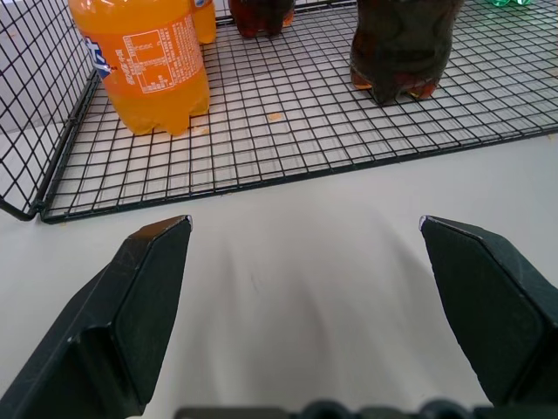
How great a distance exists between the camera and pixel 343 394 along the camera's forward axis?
11.3cm

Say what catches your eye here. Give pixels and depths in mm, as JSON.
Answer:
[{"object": "cola bottle", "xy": [405, 44], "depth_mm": 210}]

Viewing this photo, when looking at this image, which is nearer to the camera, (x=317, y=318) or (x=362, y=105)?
(x=317, y=318)

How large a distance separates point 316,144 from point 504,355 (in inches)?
6.30

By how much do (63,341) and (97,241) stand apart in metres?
0.127

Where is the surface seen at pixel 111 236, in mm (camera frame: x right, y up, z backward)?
(-85, -13, -173)

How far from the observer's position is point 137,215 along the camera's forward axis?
0.183 metres

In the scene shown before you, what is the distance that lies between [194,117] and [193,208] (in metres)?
0.090

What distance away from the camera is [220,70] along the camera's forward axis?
29.3cm

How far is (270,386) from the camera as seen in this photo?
11.7 cm

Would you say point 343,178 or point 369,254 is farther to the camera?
point 343,178

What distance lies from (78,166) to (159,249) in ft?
0.583

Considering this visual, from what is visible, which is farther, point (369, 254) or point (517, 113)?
point (517, 113)

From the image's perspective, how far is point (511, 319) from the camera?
0.066 metres

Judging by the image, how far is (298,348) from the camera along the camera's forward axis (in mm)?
125

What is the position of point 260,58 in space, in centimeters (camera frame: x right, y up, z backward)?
(-1.7, 13.4, -30.4)

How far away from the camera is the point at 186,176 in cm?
19.9

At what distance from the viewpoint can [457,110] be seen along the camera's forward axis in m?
0.225
